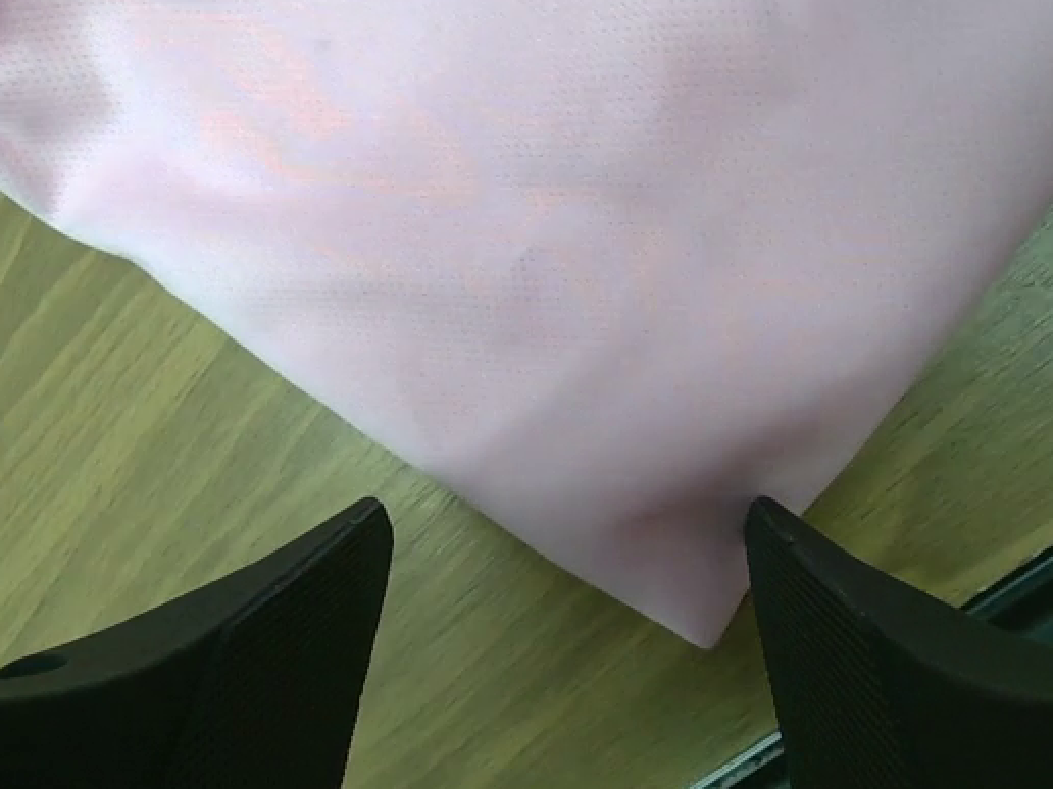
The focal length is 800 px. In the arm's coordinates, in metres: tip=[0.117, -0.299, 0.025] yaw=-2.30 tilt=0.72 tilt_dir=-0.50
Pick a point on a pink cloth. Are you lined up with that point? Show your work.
Pink cloth: at (613, 211)
Where the gripper would land if lowered straight down: (578, 500)
Offset right in the image ≈ 0.007 m
Offset up in the image ≈ 0.058 m
Image right, in the arm's axes = (cos(yaw), sin(yaw)) = (cos(-2.30), sin(-2.30)) = (-0.666, -0.746)
Image up, in the arm's axes = (-sin(yaw), cos(yaw)) = (0.746, -0.666)
Move = offset right · image right + offset up · image up = 0.007 · (-0.666, -0.746) + 0.058 · (0.746, -0.666) = (0.039, -0.044) m
Goal = tip + move = (0.117, -0.299) + (0.039, -0.044) = (0.156, -0.343) m
Length of the move = √(0.039² + (-0.044)²) = 0.059 m
Lined up (within 0.02 m)? 0.059 ≥ 0.02, so no
